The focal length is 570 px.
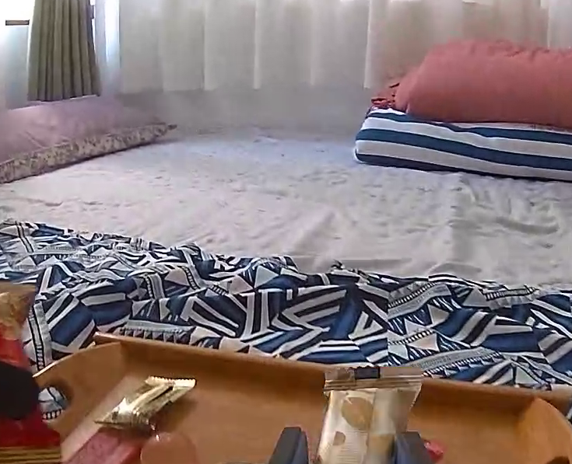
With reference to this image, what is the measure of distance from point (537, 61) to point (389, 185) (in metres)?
0.531

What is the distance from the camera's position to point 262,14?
66.38 inches

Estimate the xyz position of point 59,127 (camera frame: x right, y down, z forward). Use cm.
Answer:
(-62.8, -30.0, 151.0)

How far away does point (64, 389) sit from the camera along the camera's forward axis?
15.65 inches

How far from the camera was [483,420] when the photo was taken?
380 mm

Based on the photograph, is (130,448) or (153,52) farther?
(153,52)

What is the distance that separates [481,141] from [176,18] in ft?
3.489

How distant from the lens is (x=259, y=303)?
1.830ft

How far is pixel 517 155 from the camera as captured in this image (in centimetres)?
120.0

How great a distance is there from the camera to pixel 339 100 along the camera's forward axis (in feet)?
5.564

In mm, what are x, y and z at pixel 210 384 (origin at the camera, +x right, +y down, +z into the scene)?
(-59, 115, 433)

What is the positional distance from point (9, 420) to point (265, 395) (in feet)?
0.819

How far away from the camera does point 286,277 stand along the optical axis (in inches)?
23.55

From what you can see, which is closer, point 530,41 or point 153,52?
point 530,41

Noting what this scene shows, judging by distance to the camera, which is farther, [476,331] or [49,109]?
[49,109]

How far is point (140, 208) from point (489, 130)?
775mm

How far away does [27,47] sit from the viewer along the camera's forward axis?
171.2cm

